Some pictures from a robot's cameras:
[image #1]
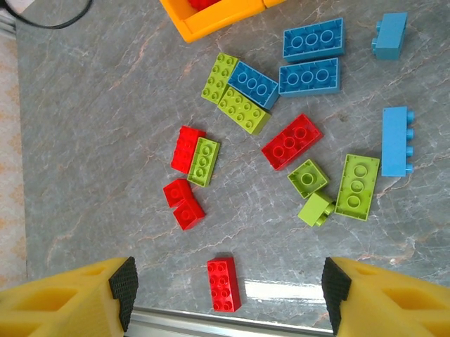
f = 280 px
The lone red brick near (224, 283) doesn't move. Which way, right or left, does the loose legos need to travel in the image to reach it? Left
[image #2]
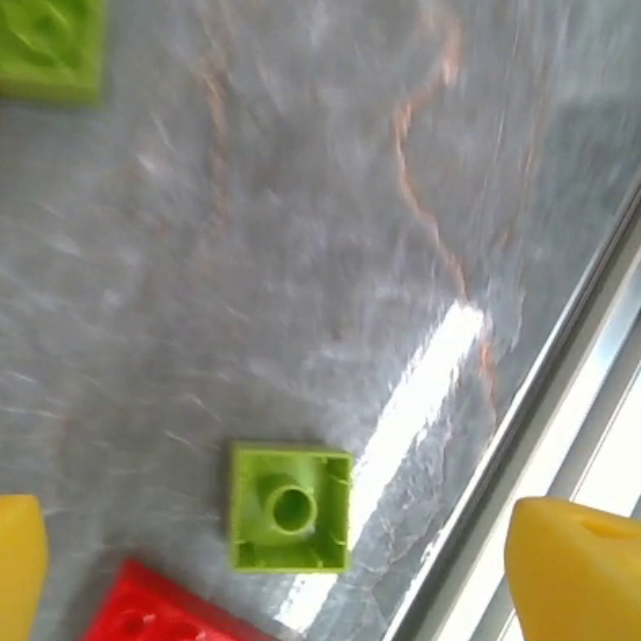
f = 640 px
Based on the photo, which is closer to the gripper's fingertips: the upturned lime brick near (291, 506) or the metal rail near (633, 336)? The upturned lime brick
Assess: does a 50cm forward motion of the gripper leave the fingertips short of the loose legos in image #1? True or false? False
